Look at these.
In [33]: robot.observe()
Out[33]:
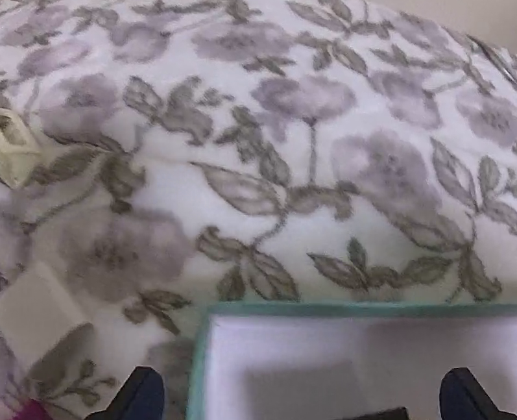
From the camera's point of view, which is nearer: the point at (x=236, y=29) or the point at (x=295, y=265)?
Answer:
Weighing the point at (x=236, y=29) against the point at (x=295, y=265) for camera distance, the nearer is the point at (x=295, y=265).
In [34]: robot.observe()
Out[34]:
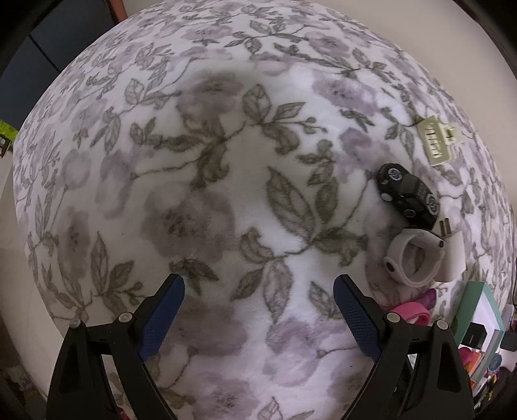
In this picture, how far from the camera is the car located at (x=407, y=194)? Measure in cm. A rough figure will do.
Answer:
The car located at (x=407, y=194) sits 12 centimeters from the camera.
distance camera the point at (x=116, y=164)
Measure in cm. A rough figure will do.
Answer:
In this image, the depth of the point at (x=116, y=164) is roughly 14 centimeters.
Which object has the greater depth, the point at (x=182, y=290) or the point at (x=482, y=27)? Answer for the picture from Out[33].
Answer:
Seen from the camera, of the point at (x=182, y=290) and the point at (x=482, y=27) the further one is the point at (x=482, y=27).
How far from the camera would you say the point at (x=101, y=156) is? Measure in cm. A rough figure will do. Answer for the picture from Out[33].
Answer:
Relative to the camera, the point at (x=101, y=156) sits at a depth of 23 centimeters.
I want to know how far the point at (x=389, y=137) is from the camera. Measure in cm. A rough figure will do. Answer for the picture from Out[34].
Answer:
The point at (x=389, y=137) has a depth from the camera of 15 centimeters.
